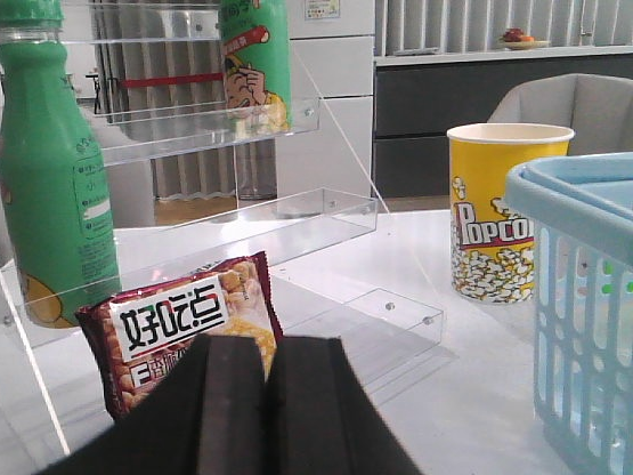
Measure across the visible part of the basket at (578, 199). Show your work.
Physical size ≈ 20.4 cm
Edges: (569, 158), (569, 464)
Size in pixels = 464 - 158 = 306 px
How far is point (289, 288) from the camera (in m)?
0.678
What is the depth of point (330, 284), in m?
0.683
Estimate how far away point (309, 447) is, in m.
0.078
